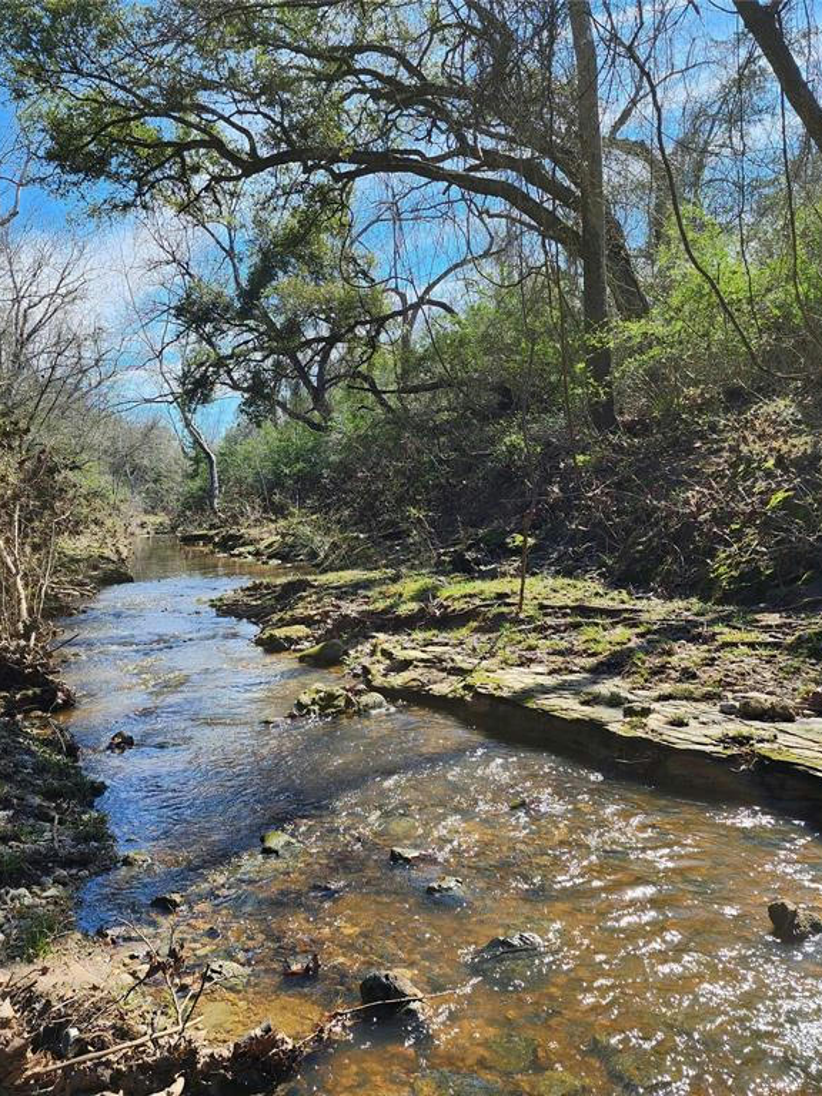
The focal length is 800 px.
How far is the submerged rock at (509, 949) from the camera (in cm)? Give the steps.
Opposite edges: (474, 952), (544, 942)
Physical span ≈ 27.9 cm
Apparent span = √((544 - 474)² + (952 - 942)²) = 71 px
Depth = focal length · physical span / apparent span = 800 · 27.9 / 71 = 314.4 cm
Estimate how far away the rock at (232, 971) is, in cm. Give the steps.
Opposite edges: (208, 970), (249, 972)
Physical span ≈ 16.3 cm
Apparent span = √((249 - 208)² + (972 - 970)²) = 41 px
Depth = focal length · physical span / apparent span = 800 · 16.3 / 41 = 318.0 cm
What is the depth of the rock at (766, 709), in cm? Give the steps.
Opposite edges: (735, 706), (797, 711)
Physical span ≈ 36.9 cm
Apparent span = √((797 - 735)² + (711 - 706)²) = 62 px
Depth = focal length · physical span / apparent span = 800 · 36.9 / 62 = 476.1 cm
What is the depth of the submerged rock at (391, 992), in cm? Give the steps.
Opposite edges: (359, 995), (422, 995)
Physical span ≈ 22.9 cm
Apparent span = 422 - 359 = 63 px
Depth = focal length · physical span / apparent span = 800 · 22.9 / 63 = 290.8 cm
